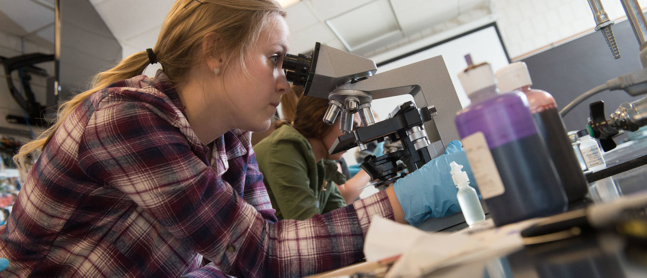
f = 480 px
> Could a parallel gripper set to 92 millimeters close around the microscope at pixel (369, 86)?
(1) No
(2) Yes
(1)
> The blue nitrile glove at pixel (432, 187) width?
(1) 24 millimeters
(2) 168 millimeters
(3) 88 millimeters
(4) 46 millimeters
(3)
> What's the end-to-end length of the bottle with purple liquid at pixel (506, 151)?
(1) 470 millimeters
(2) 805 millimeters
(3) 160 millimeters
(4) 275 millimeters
(3)
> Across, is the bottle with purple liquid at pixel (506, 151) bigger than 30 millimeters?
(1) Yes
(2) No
(1)
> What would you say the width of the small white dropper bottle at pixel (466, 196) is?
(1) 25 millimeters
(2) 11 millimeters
(1)
